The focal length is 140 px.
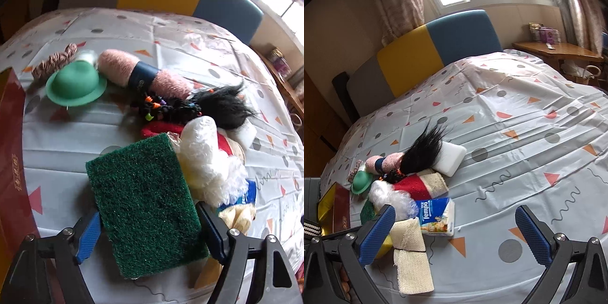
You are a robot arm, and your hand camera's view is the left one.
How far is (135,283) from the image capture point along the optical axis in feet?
0.306

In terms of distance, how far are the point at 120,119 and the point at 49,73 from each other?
13.0 centimetres

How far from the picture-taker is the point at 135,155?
0.098 meters

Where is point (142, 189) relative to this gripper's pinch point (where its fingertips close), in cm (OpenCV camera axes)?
(-0.5, -2.1, -3.6)

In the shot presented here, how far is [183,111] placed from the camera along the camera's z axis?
0.461ft

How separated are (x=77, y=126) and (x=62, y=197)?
7.4 cm

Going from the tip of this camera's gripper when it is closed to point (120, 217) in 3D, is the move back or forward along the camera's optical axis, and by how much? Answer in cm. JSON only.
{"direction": "back", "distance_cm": 4.1}

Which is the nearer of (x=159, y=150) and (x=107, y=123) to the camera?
(x=159, y=150)

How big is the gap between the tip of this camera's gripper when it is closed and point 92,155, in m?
0.070

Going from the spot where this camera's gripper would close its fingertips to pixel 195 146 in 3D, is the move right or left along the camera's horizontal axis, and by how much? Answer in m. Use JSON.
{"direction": "right", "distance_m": 0.030}

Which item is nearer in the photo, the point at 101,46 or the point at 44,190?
the point at 44,190

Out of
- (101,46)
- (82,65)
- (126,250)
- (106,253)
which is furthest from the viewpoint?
(101,46)

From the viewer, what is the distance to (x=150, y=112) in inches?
5.52

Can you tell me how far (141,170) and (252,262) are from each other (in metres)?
0.227

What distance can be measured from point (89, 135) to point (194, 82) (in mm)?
190

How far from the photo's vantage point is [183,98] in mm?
156

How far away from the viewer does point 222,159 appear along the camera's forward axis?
101 millimetres

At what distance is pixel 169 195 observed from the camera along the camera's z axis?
0.292ft

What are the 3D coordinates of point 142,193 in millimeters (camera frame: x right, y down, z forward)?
(-6, 27, 90)

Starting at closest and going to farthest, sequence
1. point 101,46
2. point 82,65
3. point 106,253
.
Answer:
point 106,253
point 82,65
point 101,46

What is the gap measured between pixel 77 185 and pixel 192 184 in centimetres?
10.0

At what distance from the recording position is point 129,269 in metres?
0.075

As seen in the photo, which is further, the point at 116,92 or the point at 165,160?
the point at 116,92

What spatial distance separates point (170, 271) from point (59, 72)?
0.801ft

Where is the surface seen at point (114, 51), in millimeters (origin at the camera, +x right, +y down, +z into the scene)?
(-46, -127, 143)

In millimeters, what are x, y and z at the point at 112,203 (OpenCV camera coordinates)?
(-27, 34, 90)

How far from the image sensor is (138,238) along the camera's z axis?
82 mm
